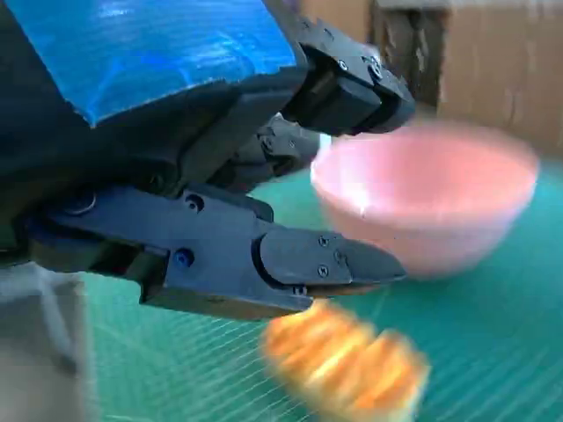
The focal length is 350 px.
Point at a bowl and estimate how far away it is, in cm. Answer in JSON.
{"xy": [432, 198], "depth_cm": 39.0}
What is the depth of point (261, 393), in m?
0.245
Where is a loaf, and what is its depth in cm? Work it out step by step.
Position in the image: (347, 366)
Edges: (263, 332), (418, 403)
Span in the image = √((418 − 263)² + (403 − 332)²) = 170 px
Real span ≈ 11.5 cm
Distance from the camera = focal length × real span / span in the image = 350 × 11.5 / 170 = 23.7 cm
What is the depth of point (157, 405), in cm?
24.6
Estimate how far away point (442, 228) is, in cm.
25.4
